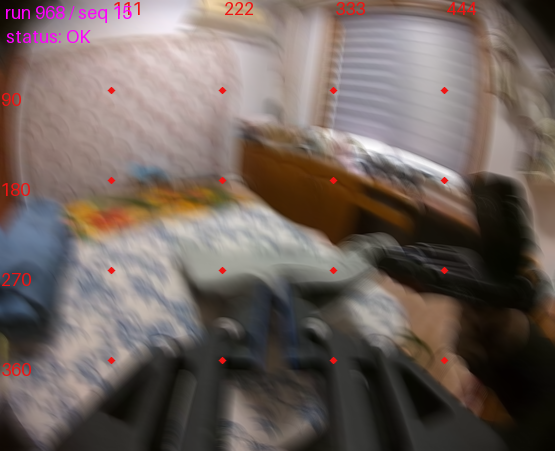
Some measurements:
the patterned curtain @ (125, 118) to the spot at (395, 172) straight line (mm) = 2297
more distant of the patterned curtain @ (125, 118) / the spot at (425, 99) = patterned curtain @ (125, 118)
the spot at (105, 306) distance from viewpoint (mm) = 223
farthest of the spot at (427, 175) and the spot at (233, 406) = spot at (427, 175)
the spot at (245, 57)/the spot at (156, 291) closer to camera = spot at (156, 291)
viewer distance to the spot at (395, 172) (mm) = 1325
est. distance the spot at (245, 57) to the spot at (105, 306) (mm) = 2495
